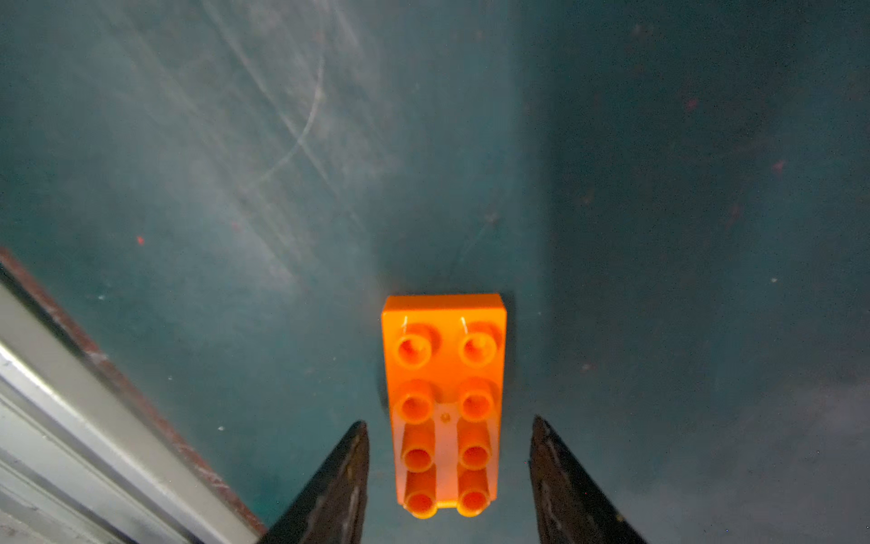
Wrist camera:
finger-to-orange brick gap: 0.04m
